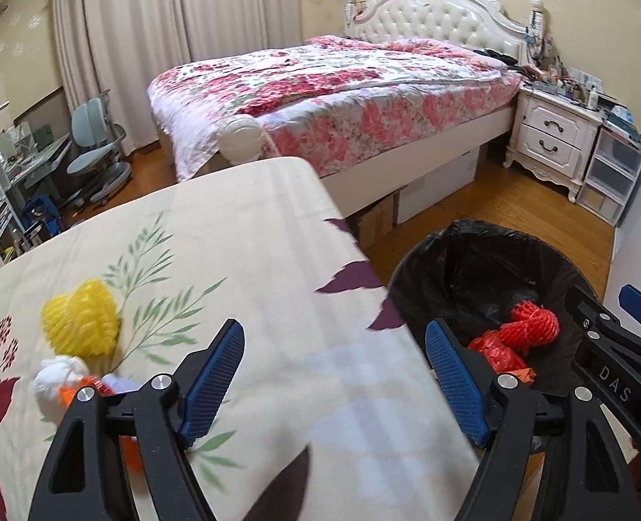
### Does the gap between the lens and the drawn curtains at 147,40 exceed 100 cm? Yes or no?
Yes.

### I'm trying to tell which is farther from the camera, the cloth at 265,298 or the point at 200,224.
point at 200,224

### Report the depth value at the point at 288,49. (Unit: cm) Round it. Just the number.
182

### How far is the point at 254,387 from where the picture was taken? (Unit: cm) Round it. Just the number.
15

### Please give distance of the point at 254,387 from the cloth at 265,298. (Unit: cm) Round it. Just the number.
6

